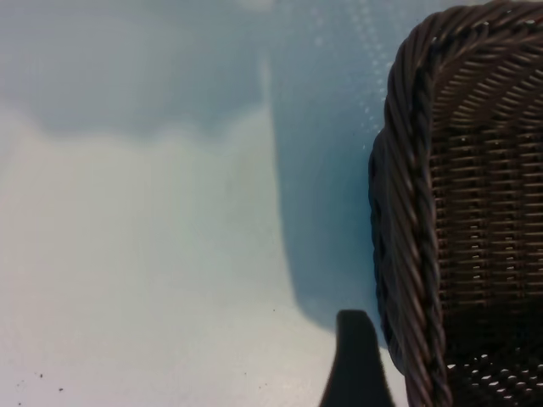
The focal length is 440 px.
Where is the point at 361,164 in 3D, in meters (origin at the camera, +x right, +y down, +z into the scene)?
(0.066, -0.022, 0.345)

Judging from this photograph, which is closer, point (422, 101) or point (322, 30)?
point (422, 101)

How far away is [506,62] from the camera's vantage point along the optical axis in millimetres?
293

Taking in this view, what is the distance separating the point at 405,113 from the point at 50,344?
0.27 meters

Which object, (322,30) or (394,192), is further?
(322,30)

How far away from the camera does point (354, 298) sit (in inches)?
13.53

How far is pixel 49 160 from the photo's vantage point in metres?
0.29

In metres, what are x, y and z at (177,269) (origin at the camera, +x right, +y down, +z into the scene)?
(-0.071, 0.055, 0.312)

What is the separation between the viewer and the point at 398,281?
0.772ft

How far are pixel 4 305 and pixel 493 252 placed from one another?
0.35m

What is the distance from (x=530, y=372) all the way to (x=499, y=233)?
0.349ft

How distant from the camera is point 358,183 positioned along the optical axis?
1.130ft

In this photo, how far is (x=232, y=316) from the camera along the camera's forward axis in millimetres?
321

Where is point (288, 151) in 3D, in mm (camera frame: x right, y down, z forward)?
(9, -31, 332)

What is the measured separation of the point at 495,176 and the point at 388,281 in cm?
12.6

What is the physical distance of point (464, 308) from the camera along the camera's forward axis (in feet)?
1.13

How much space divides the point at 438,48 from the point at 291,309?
20.6cm

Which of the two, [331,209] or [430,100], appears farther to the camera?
[331,209]

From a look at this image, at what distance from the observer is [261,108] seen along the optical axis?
0.33m

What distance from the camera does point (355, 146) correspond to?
0.34 metres

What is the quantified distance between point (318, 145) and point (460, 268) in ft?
0.48
